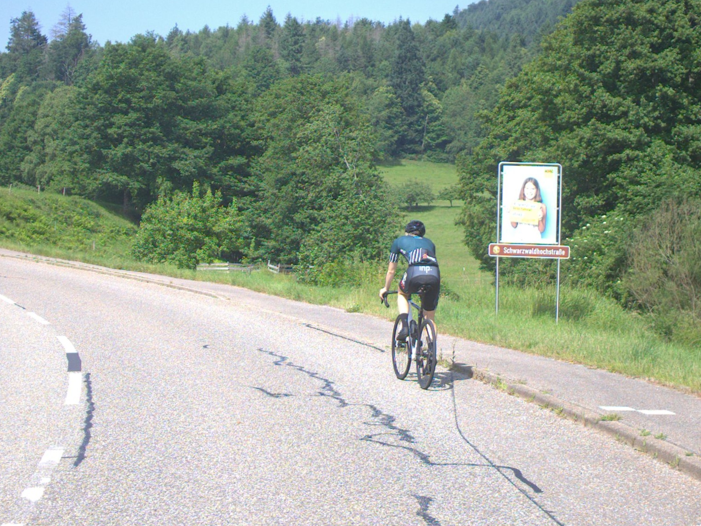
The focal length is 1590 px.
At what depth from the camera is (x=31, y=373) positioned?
694 inches

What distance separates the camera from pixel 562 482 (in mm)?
10117

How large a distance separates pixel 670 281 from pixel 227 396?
50.2 meters

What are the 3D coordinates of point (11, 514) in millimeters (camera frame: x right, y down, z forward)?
(-1893, 1394, 8852)

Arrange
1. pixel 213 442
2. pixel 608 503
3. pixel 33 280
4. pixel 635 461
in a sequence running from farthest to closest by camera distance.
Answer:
pixel 33 280 → pixel 213 442 → pixel 635 461 → pixel 608 503

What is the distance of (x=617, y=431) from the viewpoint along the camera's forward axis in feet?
39.6

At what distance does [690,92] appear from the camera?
73.7 meters

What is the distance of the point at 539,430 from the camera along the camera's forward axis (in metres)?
12.9

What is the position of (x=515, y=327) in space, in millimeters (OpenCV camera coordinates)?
(2306, 900, 22239)

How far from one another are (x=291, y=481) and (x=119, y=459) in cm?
150

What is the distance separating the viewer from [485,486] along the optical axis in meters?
9.88

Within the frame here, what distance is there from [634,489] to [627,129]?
66026 mm

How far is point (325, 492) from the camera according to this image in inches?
379

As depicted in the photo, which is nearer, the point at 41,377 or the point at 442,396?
the point at 442,396

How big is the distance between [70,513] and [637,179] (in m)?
66.9

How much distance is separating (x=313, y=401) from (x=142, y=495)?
5.47 meters

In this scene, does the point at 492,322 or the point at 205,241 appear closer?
the point at 492,322

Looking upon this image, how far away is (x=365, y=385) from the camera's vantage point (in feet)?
53.4

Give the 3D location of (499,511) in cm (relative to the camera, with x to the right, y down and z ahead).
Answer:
(84, 140, 905)

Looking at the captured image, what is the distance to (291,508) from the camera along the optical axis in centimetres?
910

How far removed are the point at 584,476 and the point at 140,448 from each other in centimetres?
328

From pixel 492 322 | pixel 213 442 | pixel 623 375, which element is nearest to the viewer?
pixel 213 442

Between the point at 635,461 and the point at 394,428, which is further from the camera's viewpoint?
the point at 394,428
